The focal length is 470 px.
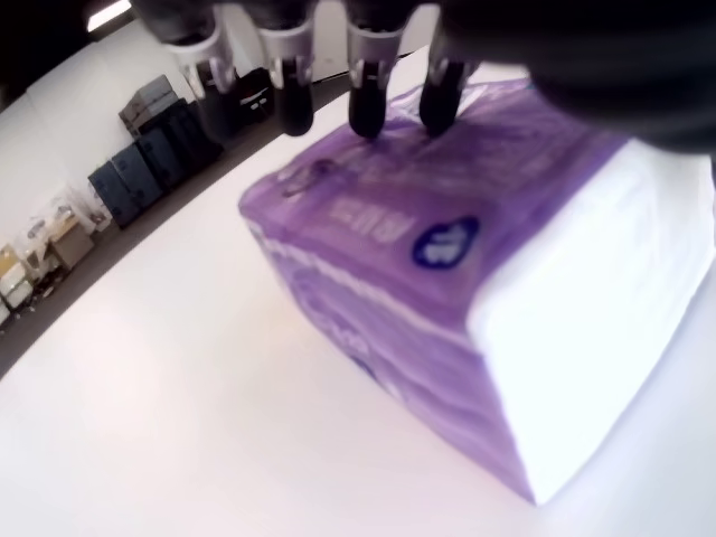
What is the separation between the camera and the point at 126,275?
42.4 centimetres

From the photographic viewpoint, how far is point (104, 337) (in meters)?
0.316

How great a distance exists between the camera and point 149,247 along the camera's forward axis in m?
0.461

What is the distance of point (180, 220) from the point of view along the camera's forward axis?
0.483 m

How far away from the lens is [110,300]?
1.275 ft

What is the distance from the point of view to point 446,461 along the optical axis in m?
0.109
